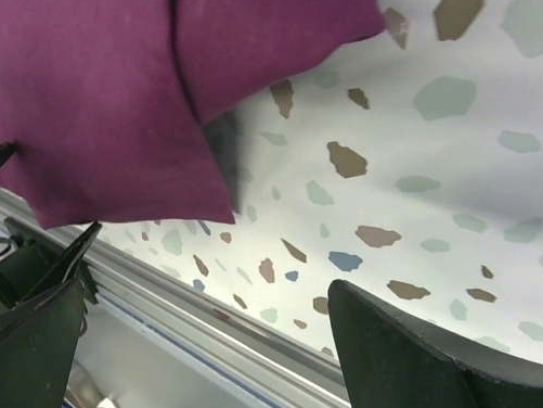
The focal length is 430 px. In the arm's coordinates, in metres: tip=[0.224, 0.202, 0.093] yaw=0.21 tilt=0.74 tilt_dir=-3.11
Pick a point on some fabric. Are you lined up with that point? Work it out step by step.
Fabric: at (54, 63)
Spot straight below the gripper: (330, 183)
Error right in the picture ~ -0.097 m
Error up in the picture ~ 0.049 m
Picture right, in the arm's axes = (cos(yaw), sin(yaw)) = (cos(0.21), sin(0.21)) = (0.978, 0.208)
Picture up, in the arm's axes = (-sin(yaw), cos(yaw)) = (-0.208, 0.978)
Move = error right * picture right + error up * picture up = -0.097 * (0.978, 0.208) + 0.049 * (-0.208, 0.978) = (-0.105, 0.028) m
Target = tip + move = (0.224, 0.202) + (-0.105, 0.028) = (0.119, 0.230) m
Distance to move = sqrt((-0.105)**2 + 0.028**2) = 0.109 m
Lined up (within 0.02 m)? 0.109 >= 0.02, so no
